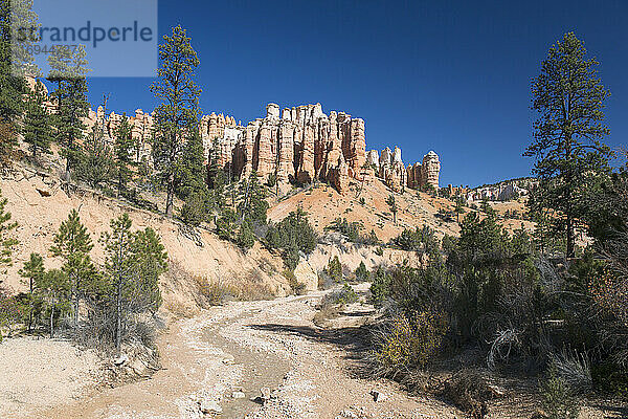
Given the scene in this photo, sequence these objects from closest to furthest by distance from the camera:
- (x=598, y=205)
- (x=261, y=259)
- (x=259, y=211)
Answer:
(x=598, y=205), (x=261, y=259), (x=259, y=211)

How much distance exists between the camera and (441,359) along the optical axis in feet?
32.0

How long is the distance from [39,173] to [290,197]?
54447 millimetres

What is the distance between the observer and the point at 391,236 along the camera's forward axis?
6269 cm

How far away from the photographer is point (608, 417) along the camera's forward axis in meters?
5.73

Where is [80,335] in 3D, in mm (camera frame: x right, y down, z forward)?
(-6504, 3507, 9711)

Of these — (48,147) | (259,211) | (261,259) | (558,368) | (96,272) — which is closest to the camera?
(558,368)

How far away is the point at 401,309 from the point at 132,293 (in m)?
8.90

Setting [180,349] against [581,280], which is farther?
[180,349]

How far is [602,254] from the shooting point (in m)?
7.70

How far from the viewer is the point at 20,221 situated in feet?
53.9

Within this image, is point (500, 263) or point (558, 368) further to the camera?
point (500, 263)

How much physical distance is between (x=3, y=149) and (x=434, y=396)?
70.0 ft

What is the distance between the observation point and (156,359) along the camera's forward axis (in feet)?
35.3

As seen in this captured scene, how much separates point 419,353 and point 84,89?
3022cm

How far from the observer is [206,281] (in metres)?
25.3

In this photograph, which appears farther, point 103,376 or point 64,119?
point 64,119

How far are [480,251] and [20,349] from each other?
16.3 metres

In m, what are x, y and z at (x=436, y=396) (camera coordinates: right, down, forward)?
(2.99, 4.54, 8.49)

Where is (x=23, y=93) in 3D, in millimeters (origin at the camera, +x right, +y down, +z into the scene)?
(-21375, -8511, 25703)

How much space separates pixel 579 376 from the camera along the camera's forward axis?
21.6ft

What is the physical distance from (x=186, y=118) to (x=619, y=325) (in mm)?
26964

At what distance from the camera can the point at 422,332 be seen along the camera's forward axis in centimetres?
1027
